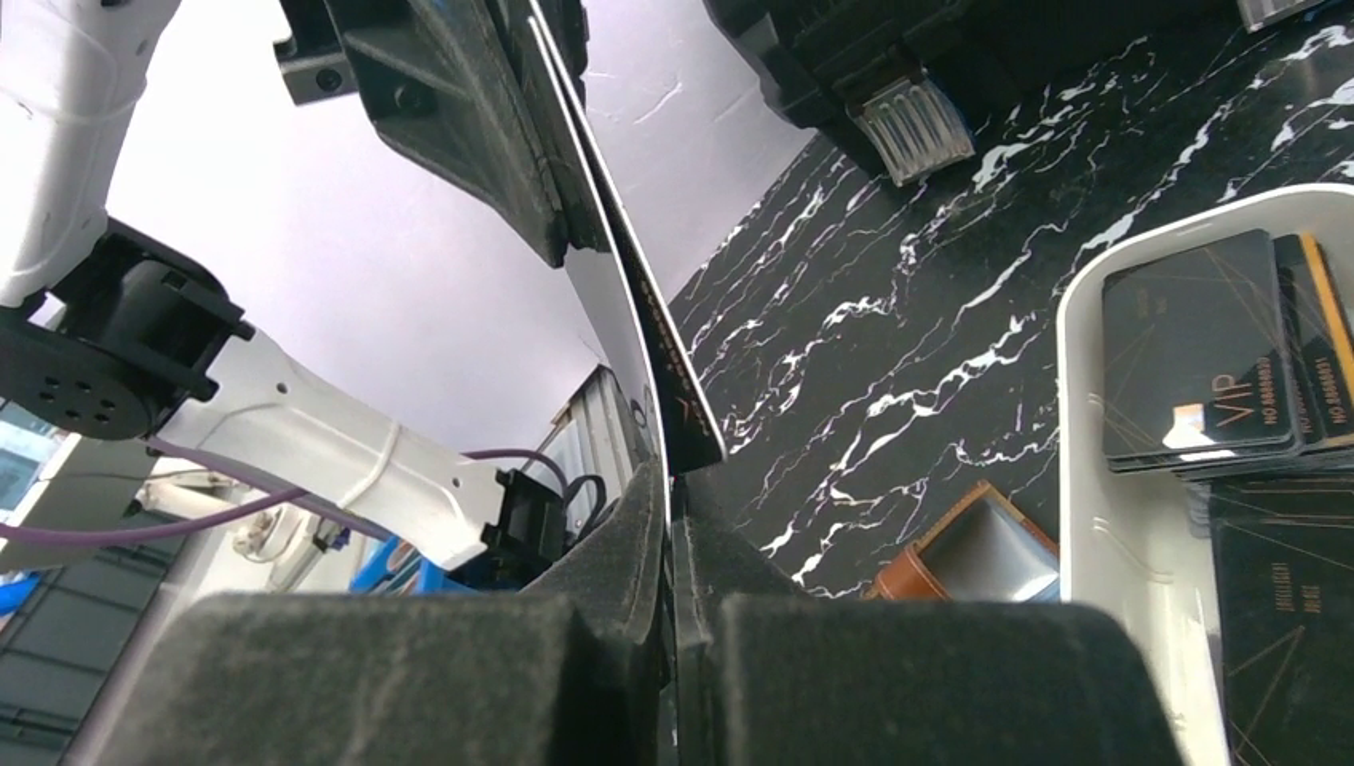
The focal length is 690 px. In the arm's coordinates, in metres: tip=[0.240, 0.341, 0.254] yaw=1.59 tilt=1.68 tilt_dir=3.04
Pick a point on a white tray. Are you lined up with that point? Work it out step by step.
White tray: pixel (1136, 565)
Going straight down, the gripper lands at: (1129, 764)
Offset right in the image ≈ 0.042 m
Offset up in the image ≈ 0.055 m
Image right, in the arm's axes = (cos(yaw), sin(yaw)) = (cos(1.59), sin(1.59)) = (-0.019, 1.000)
Image up, in the arm's axes = (-sin(yaw), cos(yaw)) = (-1.000, -0.019)
Move = offset right × image right + offset up × image up = 0.042 × (-0.019, 1.000) + 0.055 × (-1.000, -0.019) = (-0.056, 0.041) m
New position = tip + move = (0.240, 0.341) + (-0.056, 0.041) = (0.184, 0.382) m
Distance to move = √((-0.056)² + 0.041²) = 0.069 m
Lined up (within 0.02 m)? 0.069 ≥ 0.02, so no
